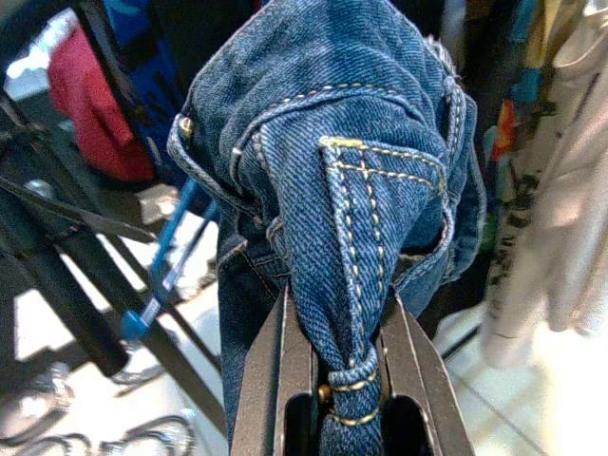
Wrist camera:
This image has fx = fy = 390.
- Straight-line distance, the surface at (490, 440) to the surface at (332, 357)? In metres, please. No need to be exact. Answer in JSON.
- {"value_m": 0.90}
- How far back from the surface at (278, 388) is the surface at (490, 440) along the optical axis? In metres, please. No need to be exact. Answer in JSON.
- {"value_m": 0.72}
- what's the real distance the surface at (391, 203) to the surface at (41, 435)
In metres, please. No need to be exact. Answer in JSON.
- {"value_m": 1.33}
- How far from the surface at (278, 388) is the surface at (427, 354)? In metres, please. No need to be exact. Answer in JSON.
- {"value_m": 0.03}
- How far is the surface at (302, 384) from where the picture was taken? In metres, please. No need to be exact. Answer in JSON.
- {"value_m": 0.07}
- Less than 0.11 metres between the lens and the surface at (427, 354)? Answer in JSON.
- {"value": true}
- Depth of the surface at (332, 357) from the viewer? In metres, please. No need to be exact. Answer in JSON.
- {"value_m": 0.07}
